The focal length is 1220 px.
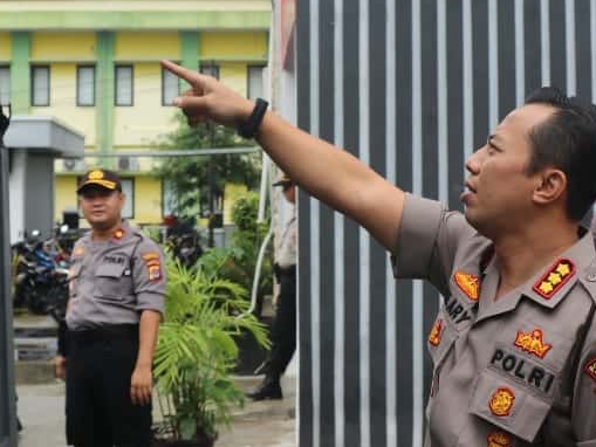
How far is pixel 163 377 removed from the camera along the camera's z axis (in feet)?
21.1

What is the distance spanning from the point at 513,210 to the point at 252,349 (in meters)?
8.95

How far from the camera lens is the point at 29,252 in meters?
19.0

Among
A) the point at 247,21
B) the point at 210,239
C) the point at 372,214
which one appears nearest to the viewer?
the point at 372,214

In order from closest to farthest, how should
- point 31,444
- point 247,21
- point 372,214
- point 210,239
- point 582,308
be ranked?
point 582,308, point 372,214, point 31,444, point 210,239, point 247,21

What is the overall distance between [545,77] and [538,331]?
491 centimetres

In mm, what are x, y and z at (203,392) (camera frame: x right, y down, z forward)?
(-501, 894, 6507)

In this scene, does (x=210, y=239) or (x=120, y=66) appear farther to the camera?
(x=120, y=66)

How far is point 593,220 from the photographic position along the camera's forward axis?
604 centimetres

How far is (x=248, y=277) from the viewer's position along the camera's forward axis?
12.4 m

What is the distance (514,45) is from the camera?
692 centimetres

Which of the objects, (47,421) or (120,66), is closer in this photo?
(47,421)

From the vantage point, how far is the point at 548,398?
2.18m

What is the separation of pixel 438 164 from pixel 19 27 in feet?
94.5

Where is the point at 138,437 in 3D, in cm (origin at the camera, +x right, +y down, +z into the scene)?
(-72, 97, 560)

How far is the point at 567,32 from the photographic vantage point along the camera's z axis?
6.94 meters

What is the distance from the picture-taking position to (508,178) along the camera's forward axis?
7.59 feet

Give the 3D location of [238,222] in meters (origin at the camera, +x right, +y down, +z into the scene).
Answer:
(-0.73, -0.01, 15.05)

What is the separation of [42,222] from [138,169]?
31.0 feet

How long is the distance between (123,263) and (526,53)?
2.70 m

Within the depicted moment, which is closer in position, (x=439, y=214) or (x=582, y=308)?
(x=582, y=308)

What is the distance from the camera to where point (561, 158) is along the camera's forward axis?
2312mm

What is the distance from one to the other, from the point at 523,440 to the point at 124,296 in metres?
3.73
